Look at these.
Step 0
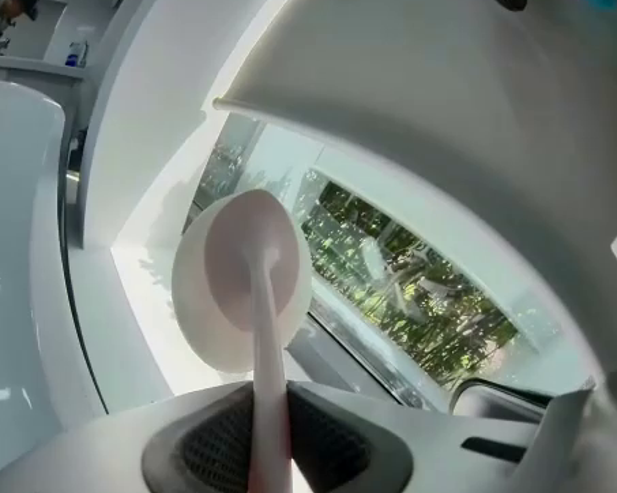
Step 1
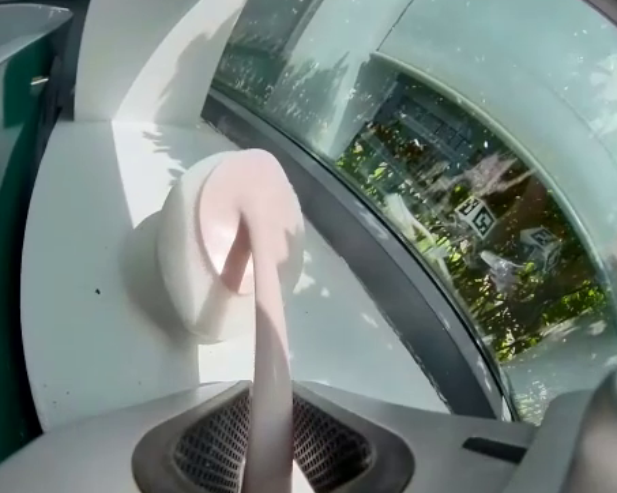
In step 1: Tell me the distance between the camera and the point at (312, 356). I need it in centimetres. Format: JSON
{"value_cm": 14.4}
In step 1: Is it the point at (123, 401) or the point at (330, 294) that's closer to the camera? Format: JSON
{"value": "point at (123, 401)"}
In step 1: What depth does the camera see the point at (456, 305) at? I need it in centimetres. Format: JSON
{"value_cm": 25.2}
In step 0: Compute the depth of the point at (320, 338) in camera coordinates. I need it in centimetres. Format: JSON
{"value_cm": 35.6}
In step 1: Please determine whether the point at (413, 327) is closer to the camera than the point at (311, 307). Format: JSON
{"value": false}
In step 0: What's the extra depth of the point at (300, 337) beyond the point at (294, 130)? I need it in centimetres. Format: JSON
{"value_cm": 9.5}
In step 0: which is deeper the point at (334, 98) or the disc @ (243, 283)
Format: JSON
{"value": "point at (334, 98)"}
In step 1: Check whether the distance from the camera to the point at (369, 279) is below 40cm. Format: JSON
{"value": true}
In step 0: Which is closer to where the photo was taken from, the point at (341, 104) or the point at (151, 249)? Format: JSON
{"value": "point at (341, 104)"}
